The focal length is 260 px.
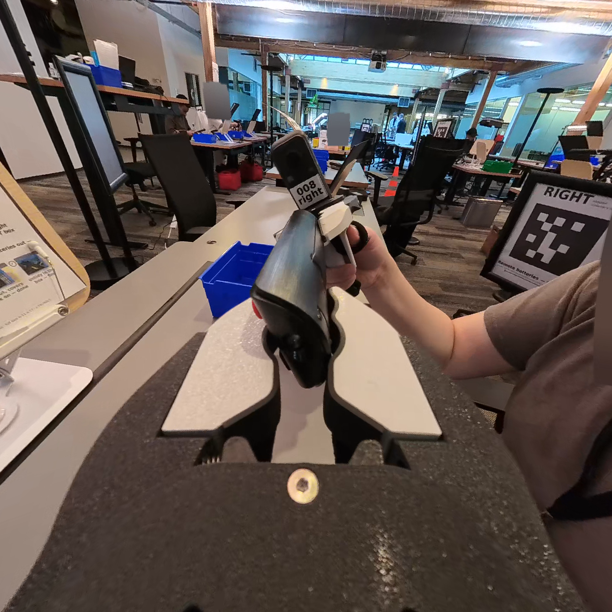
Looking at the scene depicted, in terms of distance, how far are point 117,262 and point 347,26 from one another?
581.1 cm

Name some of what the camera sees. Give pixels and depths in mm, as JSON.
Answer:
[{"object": "short grey-brown sleeve", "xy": [520, 325], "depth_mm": 365}, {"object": "silver hex screw", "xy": [302, 486], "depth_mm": 52}]

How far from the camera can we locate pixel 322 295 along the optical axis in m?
0.103

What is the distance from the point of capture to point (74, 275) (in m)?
0.364

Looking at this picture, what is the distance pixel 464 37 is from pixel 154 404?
7.017m

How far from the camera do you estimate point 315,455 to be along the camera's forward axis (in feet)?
1.141

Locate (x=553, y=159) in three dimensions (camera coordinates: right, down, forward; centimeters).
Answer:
(416.9, -245.8, 431.9)

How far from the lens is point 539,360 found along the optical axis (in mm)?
335

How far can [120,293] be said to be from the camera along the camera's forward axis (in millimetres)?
609

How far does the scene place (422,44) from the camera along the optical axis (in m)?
4.603

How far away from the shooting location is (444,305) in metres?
2.021

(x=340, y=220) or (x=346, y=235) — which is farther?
(x=346, y=235)

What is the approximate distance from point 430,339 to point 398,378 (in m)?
0.375

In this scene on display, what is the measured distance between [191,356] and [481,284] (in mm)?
2812

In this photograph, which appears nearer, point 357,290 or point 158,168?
point 357,290

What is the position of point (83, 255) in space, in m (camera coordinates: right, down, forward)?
(-1.908, -0.430, 2.200)

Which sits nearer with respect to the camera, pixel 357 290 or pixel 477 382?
pixel 357 290

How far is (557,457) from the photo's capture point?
0.288 m
